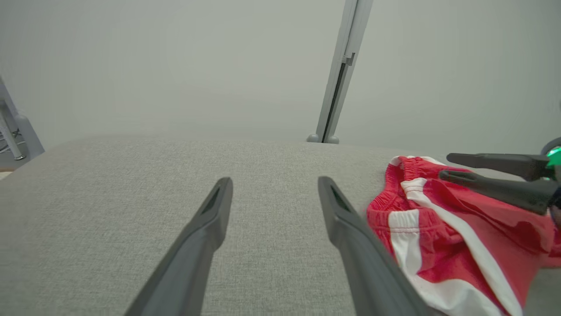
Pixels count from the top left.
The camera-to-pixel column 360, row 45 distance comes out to 24 inches.
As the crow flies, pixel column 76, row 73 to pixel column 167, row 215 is 26 inches.
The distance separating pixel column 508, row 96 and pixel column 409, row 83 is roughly 15 inches.
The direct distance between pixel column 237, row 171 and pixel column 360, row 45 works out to 21 inches.
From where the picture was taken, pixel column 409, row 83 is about 26 inches away.
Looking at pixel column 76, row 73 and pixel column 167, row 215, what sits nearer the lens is pixel column 167, row 215.
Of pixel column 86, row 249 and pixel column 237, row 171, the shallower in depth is pixel column 86, row 249.
